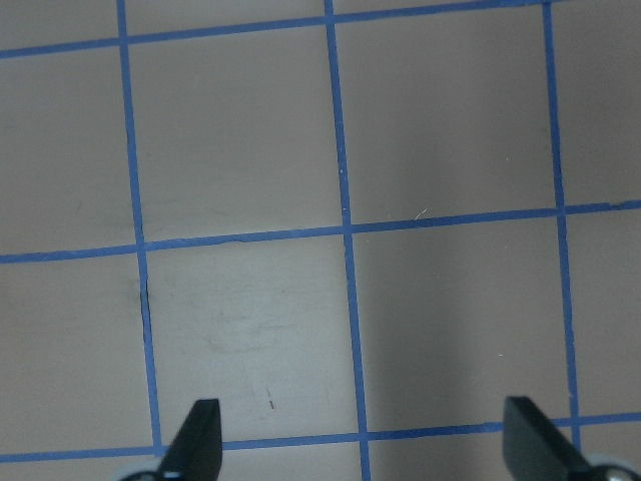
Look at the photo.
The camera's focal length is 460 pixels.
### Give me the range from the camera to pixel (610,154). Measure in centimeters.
Around 52.2 centimeters.

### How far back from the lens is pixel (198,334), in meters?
It's about 0.542 meters away.

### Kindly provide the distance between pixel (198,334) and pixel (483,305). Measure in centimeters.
Roughly 33.0 centimeters.

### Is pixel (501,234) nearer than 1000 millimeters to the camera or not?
yes

